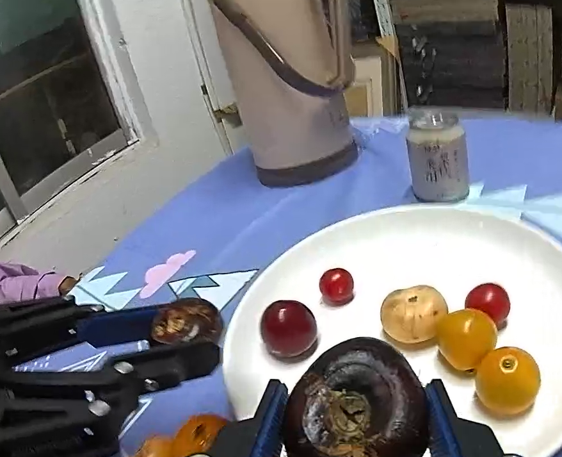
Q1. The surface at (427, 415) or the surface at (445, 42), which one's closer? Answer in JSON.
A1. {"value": "surface at (427, 415)"}

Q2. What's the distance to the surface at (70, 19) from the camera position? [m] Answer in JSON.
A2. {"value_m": 1.220}

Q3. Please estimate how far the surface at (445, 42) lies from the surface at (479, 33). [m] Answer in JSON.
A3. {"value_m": 0.134}

